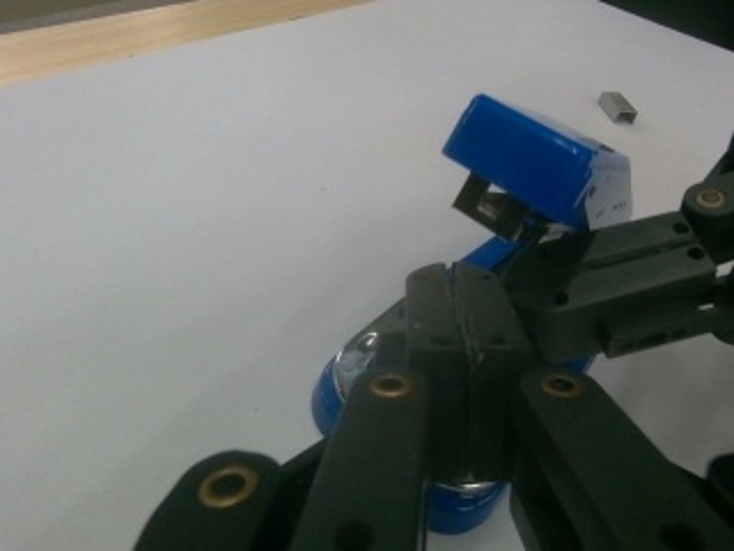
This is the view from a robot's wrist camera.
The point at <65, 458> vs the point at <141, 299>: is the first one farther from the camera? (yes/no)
No.
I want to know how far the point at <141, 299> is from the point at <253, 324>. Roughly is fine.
0.04 metres.
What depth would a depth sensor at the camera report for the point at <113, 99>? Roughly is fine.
0.23 metres.
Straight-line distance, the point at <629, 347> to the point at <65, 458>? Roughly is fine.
0.13 metres.
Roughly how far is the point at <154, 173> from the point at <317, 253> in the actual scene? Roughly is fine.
0.08 metres.
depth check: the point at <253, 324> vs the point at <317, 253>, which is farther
The point at <317, 253>.
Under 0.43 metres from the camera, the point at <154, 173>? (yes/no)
Yes.
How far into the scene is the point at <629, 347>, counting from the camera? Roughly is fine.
0.10 metres.
